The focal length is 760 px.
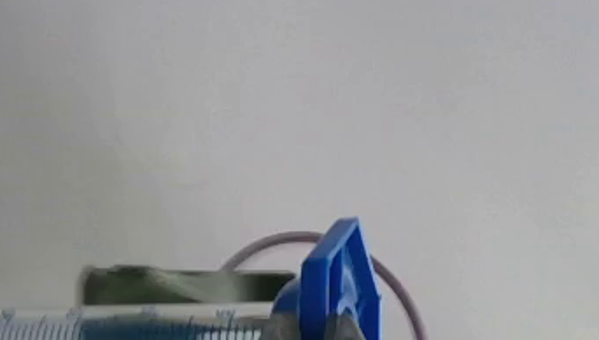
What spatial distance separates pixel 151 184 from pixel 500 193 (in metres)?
0.375

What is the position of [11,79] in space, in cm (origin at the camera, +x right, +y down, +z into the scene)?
(-29.3, -9.0, 78.8)

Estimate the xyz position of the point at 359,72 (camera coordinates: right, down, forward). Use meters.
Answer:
(0.063, -0.100, 0.797)

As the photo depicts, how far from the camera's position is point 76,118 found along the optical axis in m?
0.797

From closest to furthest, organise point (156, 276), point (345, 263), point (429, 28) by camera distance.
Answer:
point (345, 263) → point (156, 276) → point (429, 28)

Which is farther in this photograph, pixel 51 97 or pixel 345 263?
pixel 51 97

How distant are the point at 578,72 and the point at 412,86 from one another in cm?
17.7

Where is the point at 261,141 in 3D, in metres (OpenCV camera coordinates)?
(-0.039, -0.029, 0.806)

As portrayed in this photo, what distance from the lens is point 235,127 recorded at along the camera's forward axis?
803mm

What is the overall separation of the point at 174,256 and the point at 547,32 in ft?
1.511

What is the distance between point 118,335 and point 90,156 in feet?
2.151

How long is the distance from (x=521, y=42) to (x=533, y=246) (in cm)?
22.0

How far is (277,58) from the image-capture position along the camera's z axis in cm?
79.4

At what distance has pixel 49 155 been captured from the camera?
80.1 centimetres

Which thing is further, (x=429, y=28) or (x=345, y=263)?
(x=429, y=28)

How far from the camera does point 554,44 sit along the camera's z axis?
794 mm

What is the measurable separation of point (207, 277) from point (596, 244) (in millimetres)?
636

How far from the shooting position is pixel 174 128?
0.802m

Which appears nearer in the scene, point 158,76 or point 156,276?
point 156,276

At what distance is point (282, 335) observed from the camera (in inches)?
4.82

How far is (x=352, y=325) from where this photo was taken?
0.426 feet

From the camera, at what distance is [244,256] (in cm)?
82.4

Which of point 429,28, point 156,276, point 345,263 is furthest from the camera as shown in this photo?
point 429,28
